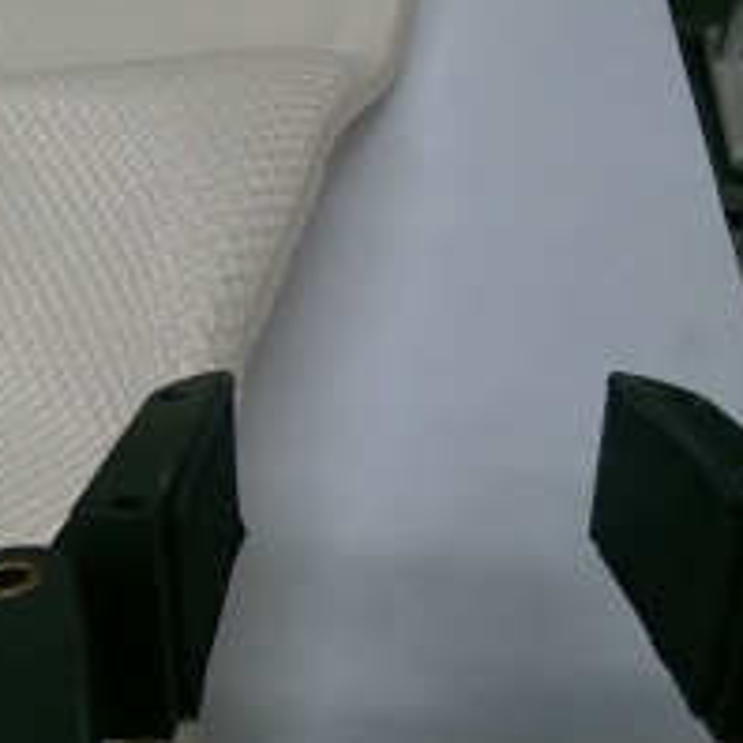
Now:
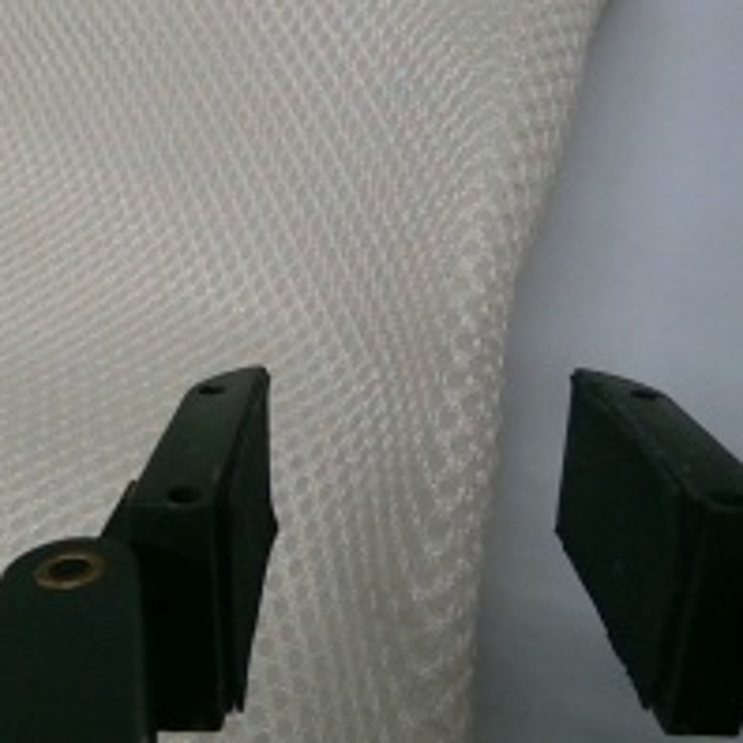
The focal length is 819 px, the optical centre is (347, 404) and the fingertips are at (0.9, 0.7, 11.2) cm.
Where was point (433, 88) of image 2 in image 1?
[172, 185]
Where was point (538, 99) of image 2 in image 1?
[263, 187]
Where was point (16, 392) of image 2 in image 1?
out of view
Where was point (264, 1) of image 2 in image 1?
[32, 129]
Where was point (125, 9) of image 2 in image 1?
out of view
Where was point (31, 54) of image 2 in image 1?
out of view
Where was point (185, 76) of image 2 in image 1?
out of view
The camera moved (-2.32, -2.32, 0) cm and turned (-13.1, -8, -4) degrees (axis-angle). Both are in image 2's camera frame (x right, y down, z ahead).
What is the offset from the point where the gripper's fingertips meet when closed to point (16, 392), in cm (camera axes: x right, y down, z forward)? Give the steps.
Match in image 1: out of view, so can't triangulate
Depth by eye ≈ 17.0 cm
Right of the camera = (x − centre x) × depth / focal length = (16 − 347) × 17.0 / 819 = -6.9 cm
Down from the camera = (y − centre y) × depth / focal length = (392 − 404) × 17.0 / 819 = -0.2 cm
From the fingertips = (right, down, depth) − fingertips = (-6.9, -0.2, 17.0) − (0.9, 0.7, 11.2) = (-7.8, -0.9, 5.8) cm
If I closed now, would that point be between the fingertips? no
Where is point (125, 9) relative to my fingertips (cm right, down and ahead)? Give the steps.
Match in image 1: out of view, so can't triangulate
Depth by eye ≈ 20.5 cm
Right of the camera = (x − centre x) × depth / focal length = (125 − 347) × 20.5 / 819 = -5.6 cm
Down from the camera = (y − centre y) × depth / focal length = (9 − 404) × 20.5 / 819 = -9.9 cm
From the fingertips = (right, down, depth) − fingertips = (-5.6, -9.9, 20.5) − (0.9, 0.7, 11.2) = (-6.5, -10.6, 9.3) cm
If I closed now, would that point be between the fingertips? no
